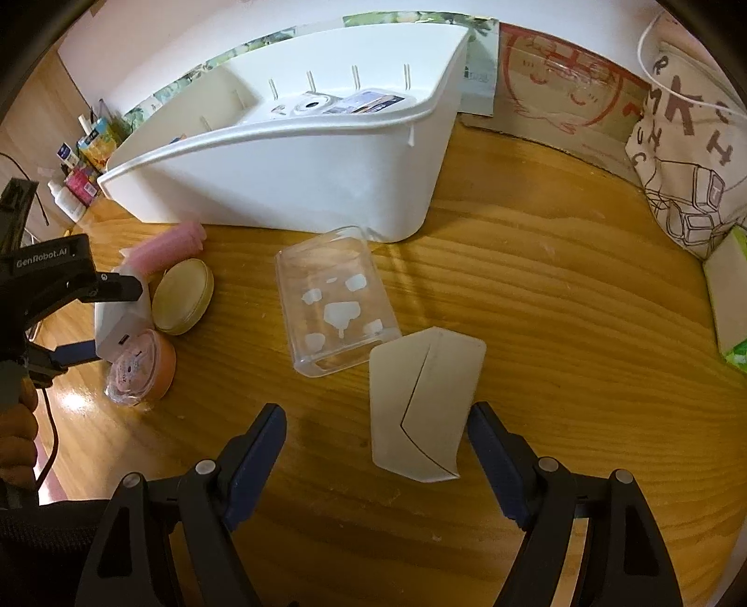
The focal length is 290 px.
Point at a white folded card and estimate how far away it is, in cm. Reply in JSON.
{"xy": [420, 406], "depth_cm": 10.2}
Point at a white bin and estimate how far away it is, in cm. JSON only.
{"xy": [290, 178], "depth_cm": 11.7}
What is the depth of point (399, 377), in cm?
10.8
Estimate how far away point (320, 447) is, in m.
0.125
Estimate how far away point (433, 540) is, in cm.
10.2
